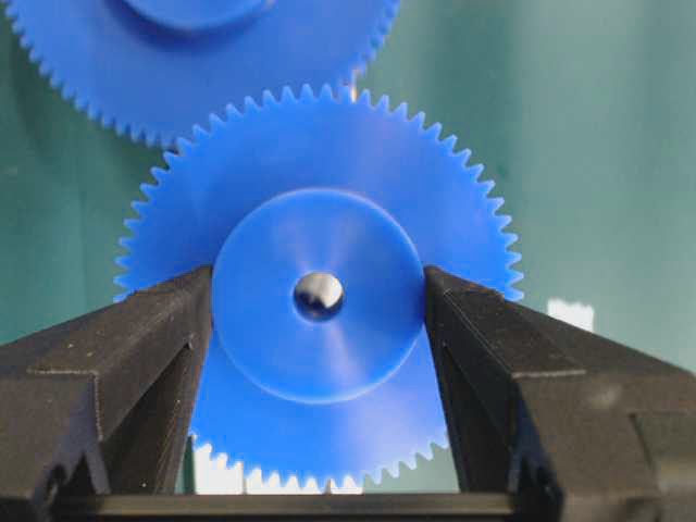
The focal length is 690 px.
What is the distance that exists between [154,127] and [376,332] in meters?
0.093

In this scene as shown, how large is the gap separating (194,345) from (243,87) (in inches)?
3.43

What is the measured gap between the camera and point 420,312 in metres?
0.152

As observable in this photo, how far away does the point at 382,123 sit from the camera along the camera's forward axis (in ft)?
0.506

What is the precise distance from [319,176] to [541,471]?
91 millimetres

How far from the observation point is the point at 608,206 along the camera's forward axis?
23.7 cm

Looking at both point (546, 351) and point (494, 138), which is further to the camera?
point (494, 138)

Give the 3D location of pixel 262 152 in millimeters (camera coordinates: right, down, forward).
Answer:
(-16, -23, 155)

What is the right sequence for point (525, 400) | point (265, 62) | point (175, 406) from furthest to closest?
point (265, 62)
point (175, 406)
point (525, 400)

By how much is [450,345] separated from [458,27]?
15.2cm

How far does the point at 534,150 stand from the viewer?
0.240 metres

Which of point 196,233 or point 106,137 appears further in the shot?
point 106,137

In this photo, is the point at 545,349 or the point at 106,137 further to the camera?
the point at 106,137

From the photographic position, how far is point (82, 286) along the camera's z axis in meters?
0.247

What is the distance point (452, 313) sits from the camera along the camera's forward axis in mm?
131

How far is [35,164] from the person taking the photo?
247mm

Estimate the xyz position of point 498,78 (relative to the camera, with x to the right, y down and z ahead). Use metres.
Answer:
(0.057, -0.062, 0.242)

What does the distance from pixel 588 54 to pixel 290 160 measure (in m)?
0.139

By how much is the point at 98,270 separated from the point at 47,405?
0.544 ft

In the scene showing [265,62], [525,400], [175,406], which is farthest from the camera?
[265,62]

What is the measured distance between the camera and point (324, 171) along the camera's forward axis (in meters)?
0.155

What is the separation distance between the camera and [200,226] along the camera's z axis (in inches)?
6.19

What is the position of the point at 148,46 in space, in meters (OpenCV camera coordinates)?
(-0.053, -0.060, 0.196)
